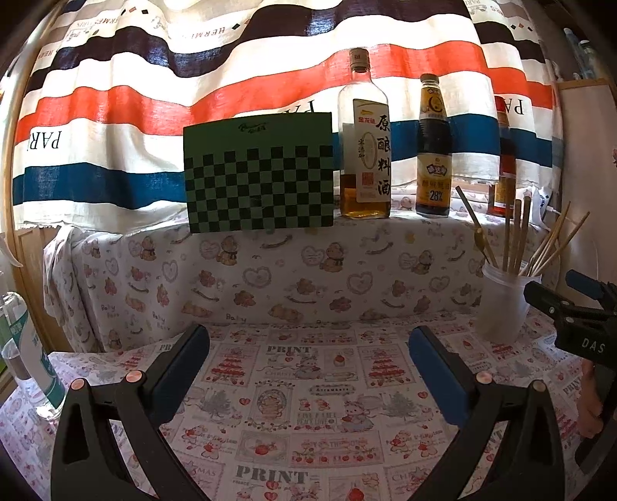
1. Give the depth of point <295, 456> relative to the camera. Measure in millimeters.
136
2. Of point <184, 373> and point <226, 64>, which sits deeper in the scene?
point <226, 64>
3. Which one's further back, point <388, 157> or point <318, 141>?
point <388, 157>
4. Under 500mm from the camera, point <454, 232>? (yes/no)
Yes
5. Tell me the distance from the viewpoint to point <445, 326>. Measure in millimeters.
293
6. How far apart, point to point, are point <295, 456> and point <184, 373> (millimeters)?
130
